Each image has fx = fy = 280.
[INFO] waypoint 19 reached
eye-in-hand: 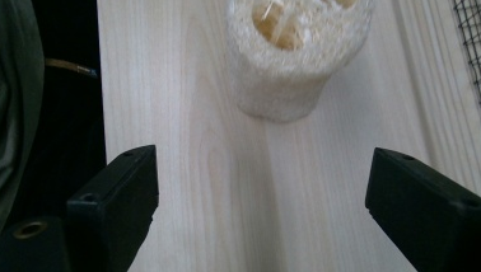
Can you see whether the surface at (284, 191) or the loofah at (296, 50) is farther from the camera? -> The surface at (284, 191)
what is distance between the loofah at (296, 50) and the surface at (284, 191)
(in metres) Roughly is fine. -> 0.10 meters
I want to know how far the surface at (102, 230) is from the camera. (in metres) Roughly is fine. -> 0.06 meters
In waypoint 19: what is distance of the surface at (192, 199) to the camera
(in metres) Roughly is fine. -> 0.18 meters
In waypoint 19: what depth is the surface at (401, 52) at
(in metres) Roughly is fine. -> 0.19 meters
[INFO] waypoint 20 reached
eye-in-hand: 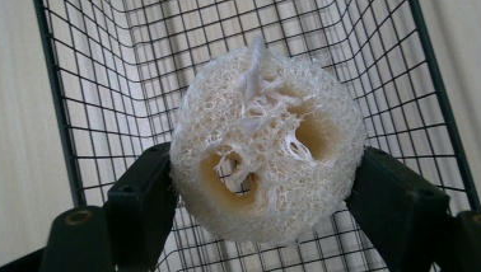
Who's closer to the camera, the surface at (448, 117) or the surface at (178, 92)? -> The surface at (448, 117)
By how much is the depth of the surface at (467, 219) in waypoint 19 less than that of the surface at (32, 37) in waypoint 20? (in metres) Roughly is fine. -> 0.14 meters
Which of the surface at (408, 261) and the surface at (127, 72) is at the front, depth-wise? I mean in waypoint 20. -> The surface at (408, 261)
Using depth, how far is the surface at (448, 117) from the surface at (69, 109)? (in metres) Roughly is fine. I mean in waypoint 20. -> 0.22 meters
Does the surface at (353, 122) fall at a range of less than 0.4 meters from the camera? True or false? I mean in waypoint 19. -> True
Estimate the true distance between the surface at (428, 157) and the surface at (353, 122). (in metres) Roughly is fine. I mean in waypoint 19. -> 0.05 meters
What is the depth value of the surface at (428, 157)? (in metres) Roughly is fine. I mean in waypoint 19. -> 0.18 meters
